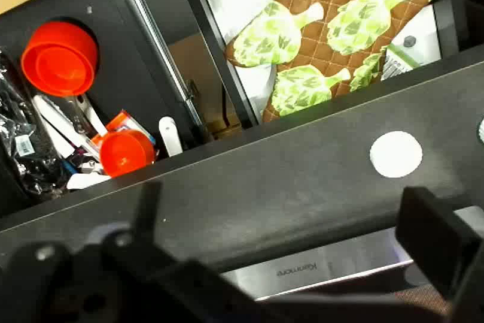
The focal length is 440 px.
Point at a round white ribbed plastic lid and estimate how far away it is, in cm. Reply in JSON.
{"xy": [396, 153], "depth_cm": 49.6}
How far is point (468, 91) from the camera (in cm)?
45.9
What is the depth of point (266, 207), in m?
0.547
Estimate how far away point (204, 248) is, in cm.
58.5
